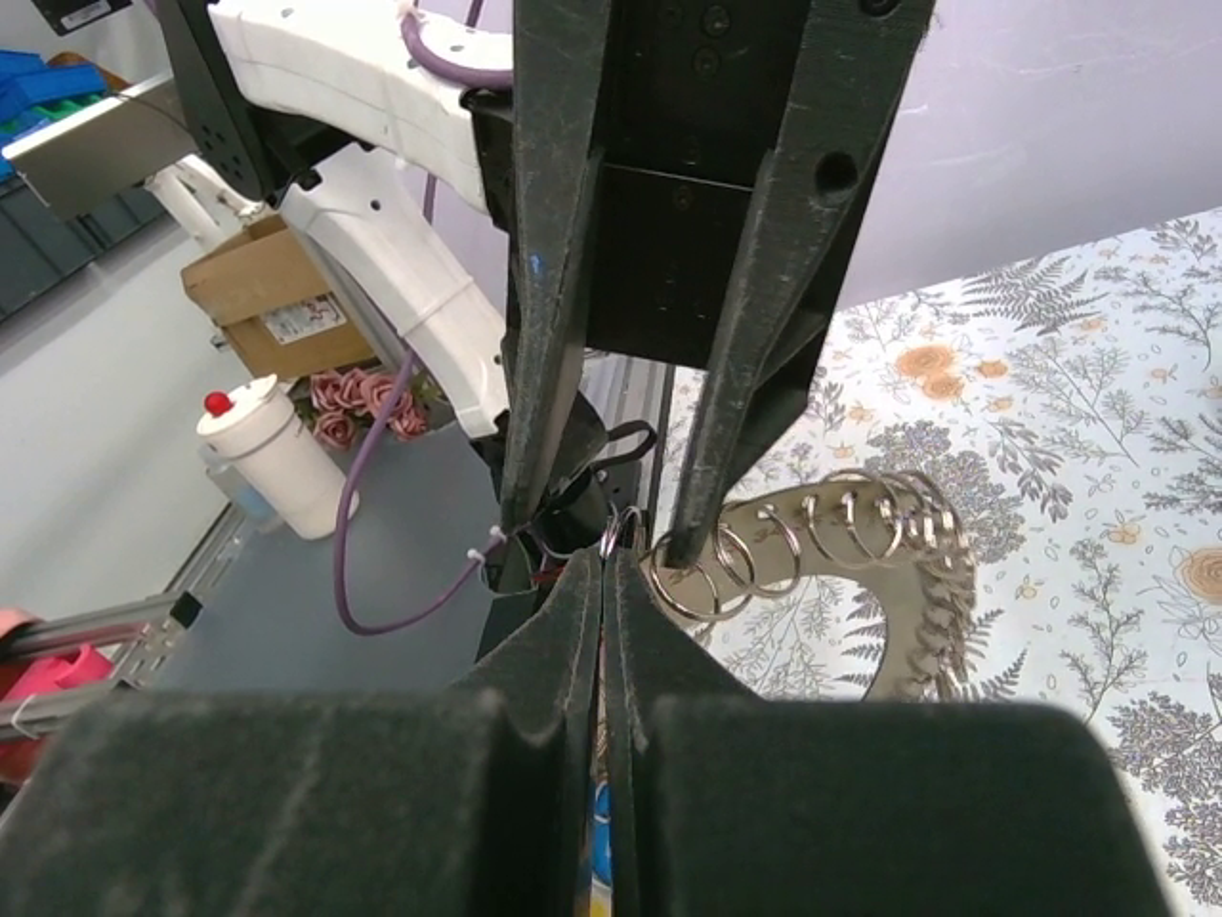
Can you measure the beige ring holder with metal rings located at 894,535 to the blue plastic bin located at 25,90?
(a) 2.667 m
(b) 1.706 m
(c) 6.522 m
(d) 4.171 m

a

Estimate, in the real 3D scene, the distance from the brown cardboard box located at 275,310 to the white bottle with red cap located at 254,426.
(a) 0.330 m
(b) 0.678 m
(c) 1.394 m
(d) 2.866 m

a

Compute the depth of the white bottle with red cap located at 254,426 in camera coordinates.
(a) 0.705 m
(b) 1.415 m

a

